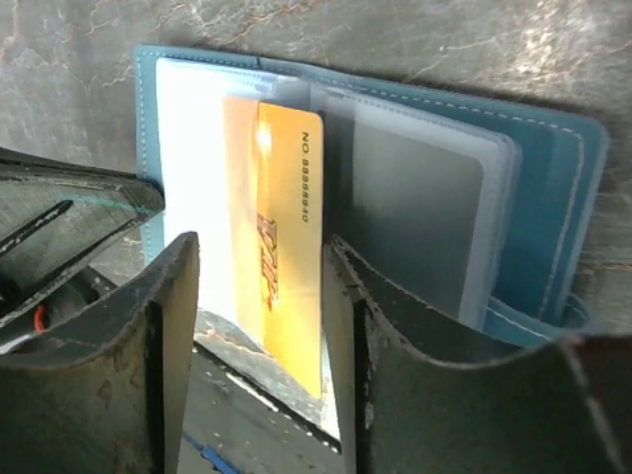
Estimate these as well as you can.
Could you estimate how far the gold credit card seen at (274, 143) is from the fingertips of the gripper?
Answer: The distance from the fingertips to the gold credit card is 3.0 cm.
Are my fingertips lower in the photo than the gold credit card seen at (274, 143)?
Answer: Yes.
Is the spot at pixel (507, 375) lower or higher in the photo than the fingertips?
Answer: In the photo, the spot at pixel (507, 375) appears lower than the fingertips.
